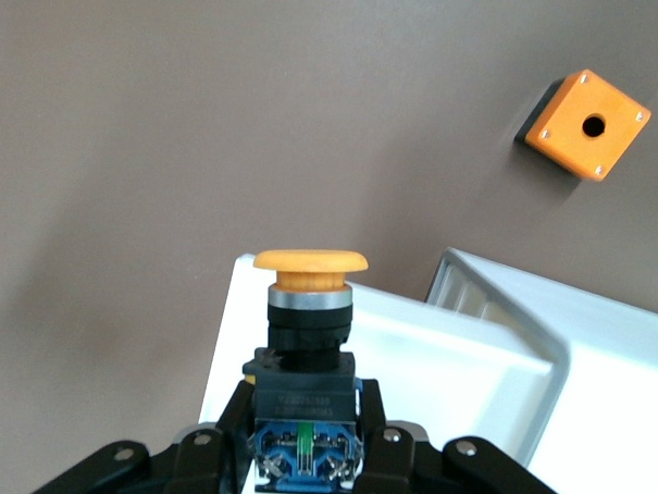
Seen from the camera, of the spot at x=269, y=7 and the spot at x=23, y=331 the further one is the spot at x=23, y=331.
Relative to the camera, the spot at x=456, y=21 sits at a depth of 43 cm.
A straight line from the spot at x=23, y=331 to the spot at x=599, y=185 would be 72 cm long.
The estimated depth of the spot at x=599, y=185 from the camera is 46 cm.
